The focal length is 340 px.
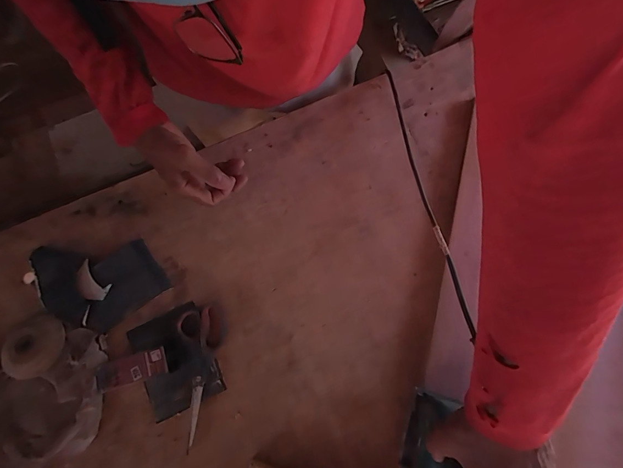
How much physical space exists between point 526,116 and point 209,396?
50.1 cm

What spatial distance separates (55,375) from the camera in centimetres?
47.9

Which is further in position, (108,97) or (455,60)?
(455,60)

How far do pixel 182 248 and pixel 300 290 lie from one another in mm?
205

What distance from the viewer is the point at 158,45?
0.467m

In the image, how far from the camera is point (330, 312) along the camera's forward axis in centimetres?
51.4

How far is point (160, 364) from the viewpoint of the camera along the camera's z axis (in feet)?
1.552

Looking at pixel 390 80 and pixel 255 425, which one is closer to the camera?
pixel 255 425

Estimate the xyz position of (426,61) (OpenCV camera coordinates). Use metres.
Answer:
(0.210, -0.315, 0.620)

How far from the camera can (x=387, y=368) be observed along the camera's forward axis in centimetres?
49.2

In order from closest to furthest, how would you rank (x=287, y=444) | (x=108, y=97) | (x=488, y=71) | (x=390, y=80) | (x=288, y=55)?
(x=488, y=71), (x=288, y=55), (x=108, y=97), (x=287, y=444), (x=390, y=80)

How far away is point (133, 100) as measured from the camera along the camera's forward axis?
0.415 metres

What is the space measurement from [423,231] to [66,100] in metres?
1.867

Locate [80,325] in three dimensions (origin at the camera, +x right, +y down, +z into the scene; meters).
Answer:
(-0.346, 0.138, 0.505)

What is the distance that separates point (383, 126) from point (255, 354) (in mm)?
430

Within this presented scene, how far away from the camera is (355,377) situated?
1.630 ft

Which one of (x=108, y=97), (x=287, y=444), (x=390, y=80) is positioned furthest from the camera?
(x=390, y=80)

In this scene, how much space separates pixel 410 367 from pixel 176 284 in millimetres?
379

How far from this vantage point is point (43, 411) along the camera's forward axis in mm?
472

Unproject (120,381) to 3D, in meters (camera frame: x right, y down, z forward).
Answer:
(-0.268, 0.207, 0.472)

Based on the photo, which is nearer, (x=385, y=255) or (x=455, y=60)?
(x=385, y=255)

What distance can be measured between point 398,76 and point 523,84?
0.495 m

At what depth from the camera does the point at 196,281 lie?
0.529 metres
